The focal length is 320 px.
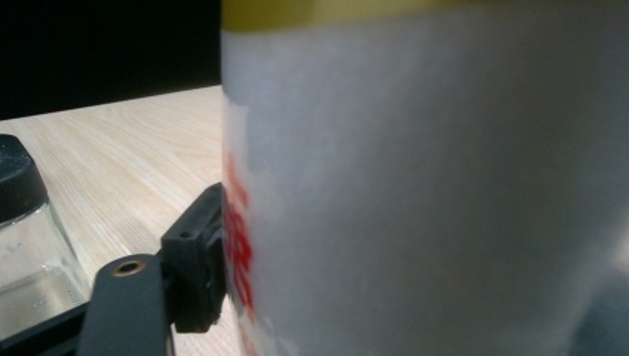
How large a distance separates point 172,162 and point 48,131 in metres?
0.221

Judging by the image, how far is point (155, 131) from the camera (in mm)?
411

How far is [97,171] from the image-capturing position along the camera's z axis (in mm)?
312

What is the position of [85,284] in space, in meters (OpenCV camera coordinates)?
(-0.130, 0.060, 0.181)

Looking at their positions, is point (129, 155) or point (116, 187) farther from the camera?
point (129, 155)

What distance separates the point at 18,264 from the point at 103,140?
0.302m

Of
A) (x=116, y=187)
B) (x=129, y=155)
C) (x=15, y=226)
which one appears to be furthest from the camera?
(x=129, y=155)

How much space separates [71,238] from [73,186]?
0.290 feet

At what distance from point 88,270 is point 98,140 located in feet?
0.817

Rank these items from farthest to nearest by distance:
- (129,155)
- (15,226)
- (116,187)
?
(129,155)
(116,187)
(15,226)

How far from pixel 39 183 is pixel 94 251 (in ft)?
0.317

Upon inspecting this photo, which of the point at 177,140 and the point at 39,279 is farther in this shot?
the point at 177,140

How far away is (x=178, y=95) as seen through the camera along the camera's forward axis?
0.576 meters

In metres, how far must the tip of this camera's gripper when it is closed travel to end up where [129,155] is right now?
0.315

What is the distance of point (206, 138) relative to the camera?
1.266 feet

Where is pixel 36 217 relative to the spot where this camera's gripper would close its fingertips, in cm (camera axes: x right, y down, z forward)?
(-12.0, 0.9, 1.6)

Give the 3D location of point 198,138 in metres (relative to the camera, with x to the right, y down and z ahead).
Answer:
(-0.139, -0.047, 0.386)

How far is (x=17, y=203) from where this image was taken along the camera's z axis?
11.7 cm

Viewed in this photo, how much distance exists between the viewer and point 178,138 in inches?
15.22

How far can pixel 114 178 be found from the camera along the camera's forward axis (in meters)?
0.300

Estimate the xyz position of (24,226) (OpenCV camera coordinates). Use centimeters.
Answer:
(-11.1, 1.9, 12.3)

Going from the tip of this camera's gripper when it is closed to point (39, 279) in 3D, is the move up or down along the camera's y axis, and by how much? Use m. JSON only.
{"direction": "down", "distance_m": 0.037}

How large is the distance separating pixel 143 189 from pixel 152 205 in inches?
1.28

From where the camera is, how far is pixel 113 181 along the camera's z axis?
0.963 ft

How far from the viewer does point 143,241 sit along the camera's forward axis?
21.6 cm
